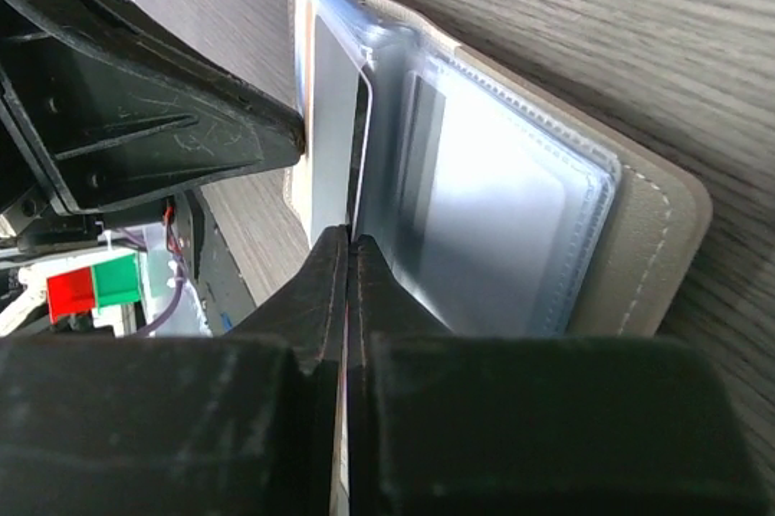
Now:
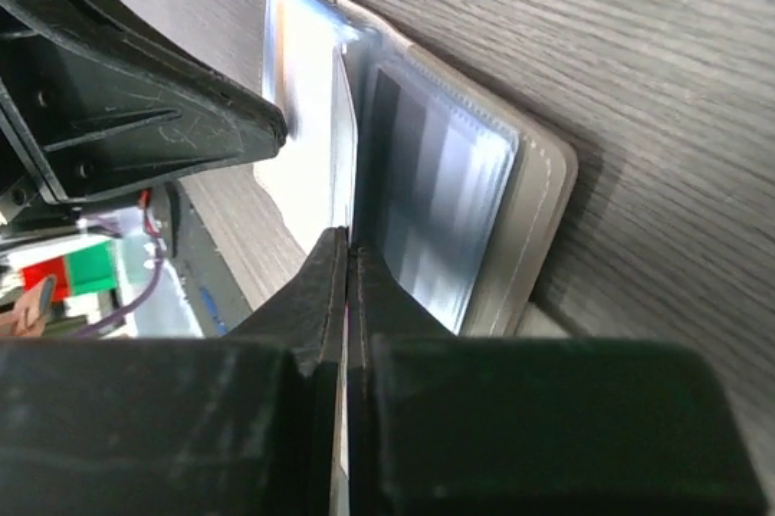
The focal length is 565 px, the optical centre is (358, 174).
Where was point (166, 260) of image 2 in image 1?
[188, 280]
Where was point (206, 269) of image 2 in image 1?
[228, 294]
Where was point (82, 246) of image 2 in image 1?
[108, 258]
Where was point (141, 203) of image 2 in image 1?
[165, 219]
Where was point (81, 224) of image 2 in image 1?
[105, 237]
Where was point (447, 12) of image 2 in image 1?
[536, 7]
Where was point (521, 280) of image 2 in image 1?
hidden
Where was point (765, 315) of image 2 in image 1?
out of view
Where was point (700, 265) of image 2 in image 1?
out of view
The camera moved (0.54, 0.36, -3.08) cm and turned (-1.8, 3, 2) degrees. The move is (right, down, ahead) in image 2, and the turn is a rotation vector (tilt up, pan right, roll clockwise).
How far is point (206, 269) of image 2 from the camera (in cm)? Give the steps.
In image 1: (228, 294)
Lens distortion: small
Corrected for the turn = (228, 294) rotated by (1.8, -3, -2) degrees = (201, 282)
Shift in y = 282 − 269 = 13 px
Pixels from centre = 282 − 174 = 108 px
Depth = (focal length × move down − pixels from centre × move ahead) ÷ shift = (565 × 0.36 − 108 × (-3.08)) ÷ 13 = (203.4 − (-332.64)) ÷ 13 = 536.04 ÷ 13 = 41.2 cm
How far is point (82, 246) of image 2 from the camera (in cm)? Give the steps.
In image 1: (108, 258)
Lens distortion: small
Corrected for the turn = (108, 258) rotated by (1.8, -3, -2) degrees = (76, 251)
Shift in x = 76 − 82 = -6 px, too small to triangulate
Depth ≈ 102.5 cm
